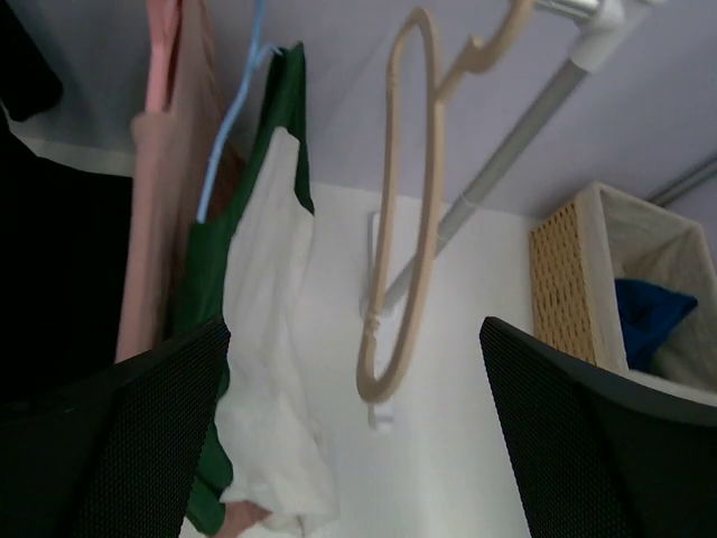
Query: Seen from the camera, which is farther off, point (214,436) or point (408,427)?
[A] point (214,436)
[B] point (408,427)
Result: [B] point (408,427)
Query: Out of point (333,309) and point (157,474), which is closer in?
[A] point (333,309)
[B] point (157,474)
Result: [B] point (157,474)
Query: In terms of distance to the camera, which is greater: point (254,377) or point (201,226)?
[A] point (254,377)
[B] point (201,226)
Result: [A] point (254,377)
